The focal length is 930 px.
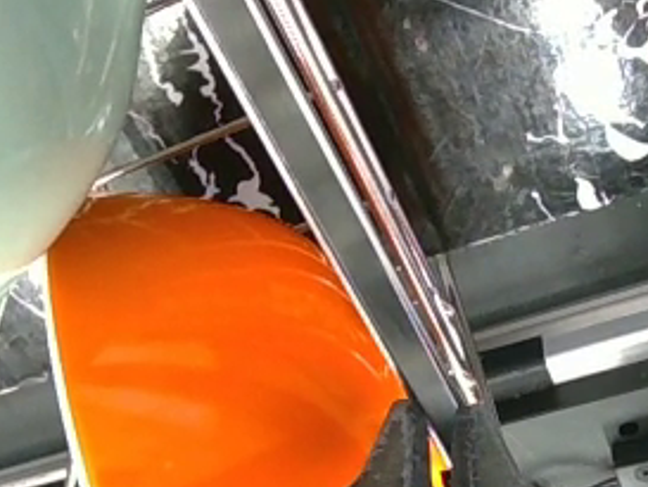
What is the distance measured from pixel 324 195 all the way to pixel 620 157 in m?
0.126

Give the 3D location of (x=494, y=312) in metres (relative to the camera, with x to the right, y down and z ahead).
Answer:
(0.051, 0.020, 0.271)

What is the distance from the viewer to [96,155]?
0.500ft

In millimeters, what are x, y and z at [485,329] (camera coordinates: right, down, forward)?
(48, 26, 274)

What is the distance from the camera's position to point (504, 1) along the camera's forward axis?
0.205m

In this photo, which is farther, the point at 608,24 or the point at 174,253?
the point at 608,24

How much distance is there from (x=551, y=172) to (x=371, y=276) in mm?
114

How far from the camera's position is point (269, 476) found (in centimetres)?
14.7

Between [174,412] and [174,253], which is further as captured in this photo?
[174,253]

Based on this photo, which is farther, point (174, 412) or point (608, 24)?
point (608, 24)

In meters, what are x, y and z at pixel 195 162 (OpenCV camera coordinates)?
(-0.031, -0.020, 0.238)

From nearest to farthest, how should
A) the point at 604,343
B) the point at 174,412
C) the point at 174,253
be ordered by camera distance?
the point at 174,412 → the point at 174,253 → the point at 604,343

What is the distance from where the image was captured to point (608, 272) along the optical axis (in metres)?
0.258

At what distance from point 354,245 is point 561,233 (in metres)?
0.136

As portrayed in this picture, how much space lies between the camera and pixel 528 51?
0.211 metres

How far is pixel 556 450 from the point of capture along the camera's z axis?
0.875 feet

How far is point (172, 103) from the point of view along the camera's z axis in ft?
0.755

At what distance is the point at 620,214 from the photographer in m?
0.241

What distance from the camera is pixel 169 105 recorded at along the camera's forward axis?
230 mm

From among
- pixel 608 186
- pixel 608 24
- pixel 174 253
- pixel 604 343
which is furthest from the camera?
pixel 604 343

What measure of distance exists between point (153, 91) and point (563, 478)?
161 millimetres

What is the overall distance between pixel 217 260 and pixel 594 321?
5.16 inches

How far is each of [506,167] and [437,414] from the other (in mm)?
106
